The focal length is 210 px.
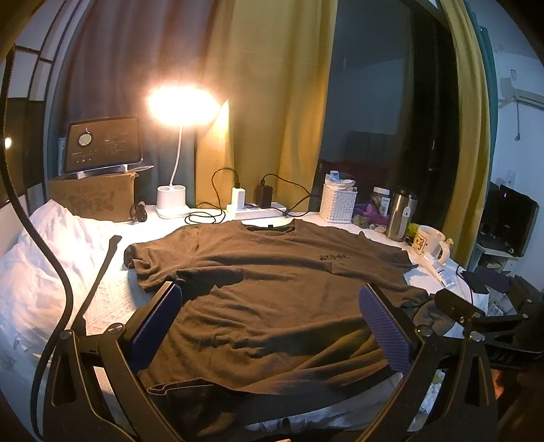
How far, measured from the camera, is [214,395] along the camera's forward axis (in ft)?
0.484

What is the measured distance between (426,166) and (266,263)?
1079 mm

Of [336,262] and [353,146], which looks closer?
[336,262]

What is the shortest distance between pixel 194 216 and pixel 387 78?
128.7 centimetres

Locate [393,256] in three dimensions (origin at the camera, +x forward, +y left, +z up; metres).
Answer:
(0.468, -0.322, -0.082)

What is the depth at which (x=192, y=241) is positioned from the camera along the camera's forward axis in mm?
435

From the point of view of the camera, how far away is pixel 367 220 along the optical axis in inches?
26.21

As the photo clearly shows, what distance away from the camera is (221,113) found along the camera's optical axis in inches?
20.23

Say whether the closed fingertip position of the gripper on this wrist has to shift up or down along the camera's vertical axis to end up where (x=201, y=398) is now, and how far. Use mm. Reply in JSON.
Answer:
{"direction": "down", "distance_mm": 136}

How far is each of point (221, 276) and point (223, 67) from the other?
1.729 feet

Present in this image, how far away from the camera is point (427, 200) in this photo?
93.6 cm

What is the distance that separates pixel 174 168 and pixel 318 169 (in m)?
0.476

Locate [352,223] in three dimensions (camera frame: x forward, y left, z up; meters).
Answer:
(0.703, -0.296, 0.005)

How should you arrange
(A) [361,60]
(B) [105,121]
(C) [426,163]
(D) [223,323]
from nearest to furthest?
(D) [223,323], (B) [105,121], (A) [361,60], (C) [426,163]

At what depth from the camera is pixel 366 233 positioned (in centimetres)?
63.3

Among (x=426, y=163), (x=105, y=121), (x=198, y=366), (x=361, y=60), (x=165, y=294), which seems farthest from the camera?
(x=426, y=163)

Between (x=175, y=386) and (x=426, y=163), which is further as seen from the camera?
(x=426, y=163)

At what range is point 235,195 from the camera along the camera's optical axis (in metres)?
0.630

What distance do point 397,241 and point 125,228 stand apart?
2.637 ft

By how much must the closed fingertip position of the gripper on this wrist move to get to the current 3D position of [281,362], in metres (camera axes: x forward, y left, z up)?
(0.081, -0.015, -0.131)

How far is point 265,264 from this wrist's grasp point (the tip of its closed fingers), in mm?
289

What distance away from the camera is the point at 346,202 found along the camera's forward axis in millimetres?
667

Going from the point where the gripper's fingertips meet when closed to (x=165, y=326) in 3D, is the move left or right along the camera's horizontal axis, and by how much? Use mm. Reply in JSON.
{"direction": "left", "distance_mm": 50}

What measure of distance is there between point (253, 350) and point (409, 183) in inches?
49.16

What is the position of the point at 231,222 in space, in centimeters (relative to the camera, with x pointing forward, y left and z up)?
(56.7, 10.5, 0.7)

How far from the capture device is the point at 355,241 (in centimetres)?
54.6

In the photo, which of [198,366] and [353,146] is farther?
[353,146]
